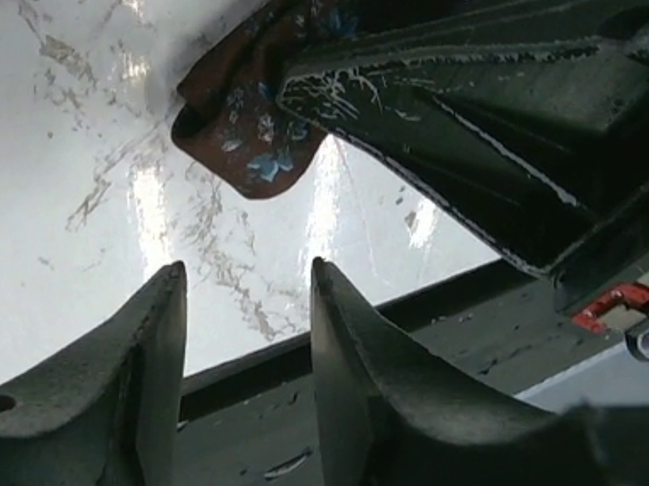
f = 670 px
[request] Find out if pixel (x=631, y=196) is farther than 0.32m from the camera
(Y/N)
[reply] N
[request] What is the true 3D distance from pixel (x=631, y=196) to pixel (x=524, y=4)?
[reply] Close to 0.046m.
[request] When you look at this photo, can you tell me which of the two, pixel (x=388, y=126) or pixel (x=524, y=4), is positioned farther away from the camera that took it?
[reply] Pixel (x=388, y=126) is the more distant one.
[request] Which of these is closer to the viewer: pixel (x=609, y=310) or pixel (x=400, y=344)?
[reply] Closer: pixel (x=400, y=344)
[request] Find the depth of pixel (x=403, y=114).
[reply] Around 0.162m.
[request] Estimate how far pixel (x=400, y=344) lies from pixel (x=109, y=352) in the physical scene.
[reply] roughly 0.042m
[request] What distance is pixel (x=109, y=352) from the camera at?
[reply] It's 0.093m away.
